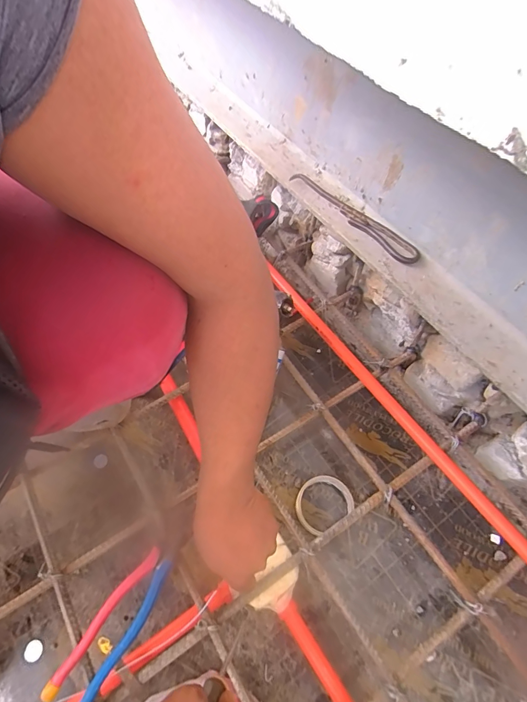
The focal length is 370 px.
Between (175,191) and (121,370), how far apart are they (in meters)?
0.12

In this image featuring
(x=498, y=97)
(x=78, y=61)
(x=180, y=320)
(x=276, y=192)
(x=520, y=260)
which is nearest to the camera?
(x=78, y=61)

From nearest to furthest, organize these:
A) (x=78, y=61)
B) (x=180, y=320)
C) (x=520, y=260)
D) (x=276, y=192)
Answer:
(x=78, y=61), (x=180, y=320), (x=520, y=260), (x=276, y=192)

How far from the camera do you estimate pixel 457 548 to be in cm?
56.3

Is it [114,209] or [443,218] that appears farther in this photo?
[443,218]

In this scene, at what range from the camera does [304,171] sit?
0.69 m

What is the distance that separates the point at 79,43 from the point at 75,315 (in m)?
0.13

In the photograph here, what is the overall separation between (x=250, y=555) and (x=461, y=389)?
42.7 centimetres

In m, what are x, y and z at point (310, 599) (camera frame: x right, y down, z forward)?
(0.067, 0.357, 0.529)

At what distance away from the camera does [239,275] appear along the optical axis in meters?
0.27

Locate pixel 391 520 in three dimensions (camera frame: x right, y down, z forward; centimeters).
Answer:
(19.9, 26.5, 57.8)

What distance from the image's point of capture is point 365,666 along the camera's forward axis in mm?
485

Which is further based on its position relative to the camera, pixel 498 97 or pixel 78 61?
pixel 498 97

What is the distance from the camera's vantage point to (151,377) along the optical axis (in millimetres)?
275

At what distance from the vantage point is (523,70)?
27.8 centimetres

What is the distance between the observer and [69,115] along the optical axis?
0.543 feet

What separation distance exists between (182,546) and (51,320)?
38.4 cm

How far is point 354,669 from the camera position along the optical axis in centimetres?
48.5

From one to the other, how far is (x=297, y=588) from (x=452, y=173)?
1.957 ft

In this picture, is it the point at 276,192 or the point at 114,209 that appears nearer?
the point at 114,209

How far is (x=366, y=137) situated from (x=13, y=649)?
87.9 cm

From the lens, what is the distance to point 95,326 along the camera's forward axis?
0.23 m

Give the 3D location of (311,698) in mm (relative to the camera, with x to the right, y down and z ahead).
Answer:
(60, 443, 470)
